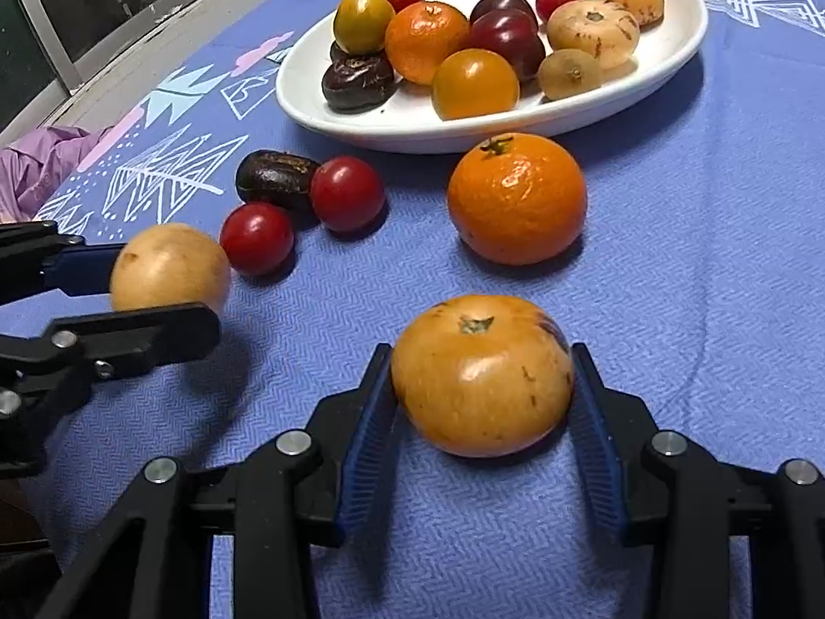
- Looking at this photo, what's the depth of the yellow-orange fruit at (482, 375) in mm? A rough figure will do. Format: JSON
- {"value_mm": 94}
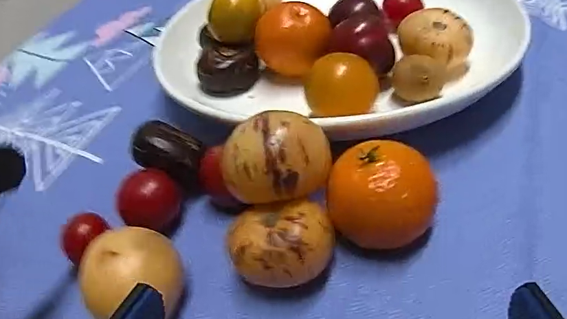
- Looking at this photo, what's the depth of the small red tomato at (402, 2) in mm? A rough figure will do. Format: JSON
- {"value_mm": 279}
